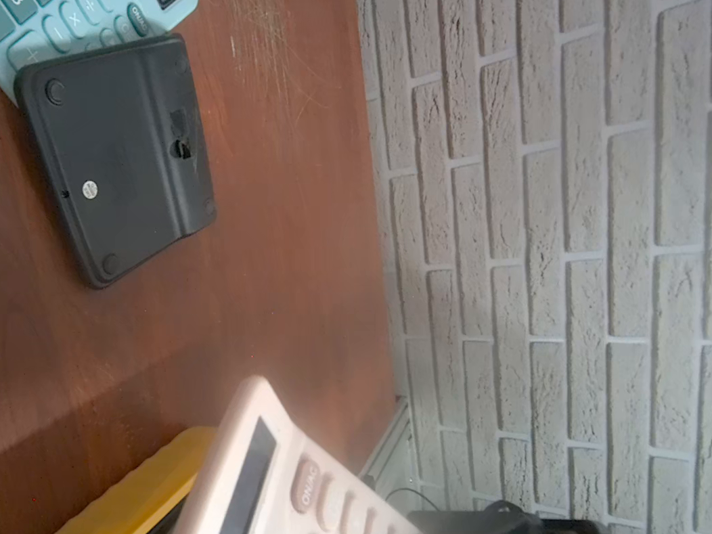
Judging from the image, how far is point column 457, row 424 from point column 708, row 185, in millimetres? Straight line: 436 millimetres.
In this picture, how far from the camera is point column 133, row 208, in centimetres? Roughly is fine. Maybe 26 centimetres.
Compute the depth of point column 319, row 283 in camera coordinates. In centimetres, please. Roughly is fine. It's about 55 centimetres away.
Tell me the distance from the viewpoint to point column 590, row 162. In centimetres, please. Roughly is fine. Depth: 69 centimetres.
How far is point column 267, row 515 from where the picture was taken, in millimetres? Looks like 134 millimetres.
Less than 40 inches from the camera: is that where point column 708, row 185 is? Yes.
